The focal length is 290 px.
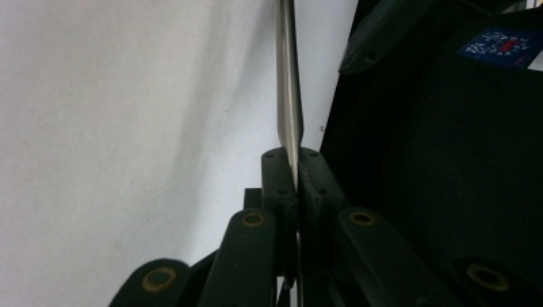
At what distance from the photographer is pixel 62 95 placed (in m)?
0.142

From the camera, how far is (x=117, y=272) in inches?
5.70

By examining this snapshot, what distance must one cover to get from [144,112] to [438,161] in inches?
7.23

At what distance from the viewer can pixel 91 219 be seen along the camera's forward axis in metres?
0.143

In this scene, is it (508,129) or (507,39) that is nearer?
(508,129)

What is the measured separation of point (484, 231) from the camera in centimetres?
18.1

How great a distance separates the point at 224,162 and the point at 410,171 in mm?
127

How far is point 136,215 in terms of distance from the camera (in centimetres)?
14.7

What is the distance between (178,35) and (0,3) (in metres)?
0.082

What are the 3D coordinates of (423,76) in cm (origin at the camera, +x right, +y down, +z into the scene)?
(11.3, -5.7, 21.9)

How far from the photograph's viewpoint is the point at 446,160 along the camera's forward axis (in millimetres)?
195

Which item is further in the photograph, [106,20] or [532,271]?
[532,271]

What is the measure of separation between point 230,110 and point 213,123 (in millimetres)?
12

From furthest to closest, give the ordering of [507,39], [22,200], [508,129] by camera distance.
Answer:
[507,39], [508,129], [22,200]

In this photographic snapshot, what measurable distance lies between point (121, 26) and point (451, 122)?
0.211 meters

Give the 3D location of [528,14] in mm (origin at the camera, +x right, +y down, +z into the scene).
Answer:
(193, -105, 224)

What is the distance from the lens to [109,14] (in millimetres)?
147

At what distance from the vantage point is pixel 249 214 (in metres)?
0.073

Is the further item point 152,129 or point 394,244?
point 152,129

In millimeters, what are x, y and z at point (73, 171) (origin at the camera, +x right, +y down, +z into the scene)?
(-97, 9, 142)

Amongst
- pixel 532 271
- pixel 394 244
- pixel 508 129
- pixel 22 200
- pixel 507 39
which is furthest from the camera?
pixel 507 39

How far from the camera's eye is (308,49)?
16.8 cm

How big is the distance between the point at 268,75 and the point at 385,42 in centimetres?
8.2
